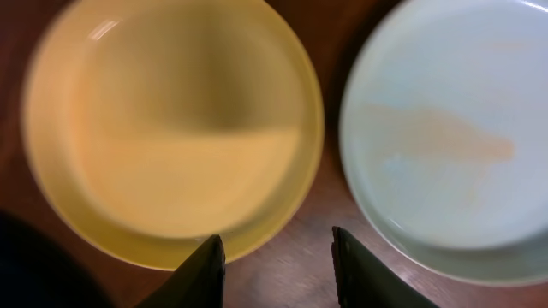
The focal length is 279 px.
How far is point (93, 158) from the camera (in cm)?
19.1
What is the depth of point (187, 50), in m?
0.184
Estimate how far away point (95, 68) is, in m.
0.186
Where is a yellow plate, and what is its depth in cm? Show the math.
Pixel: (171, 129)
Endpoints: (23, 134), (322, 134)
Apparent size = 322 − 23 = 299 px
Physical size ≈ 19.3 cm
Distance from the camera = focal length × physical size / apparent size = 279 × 19.3 / 299 = 18.0 cm
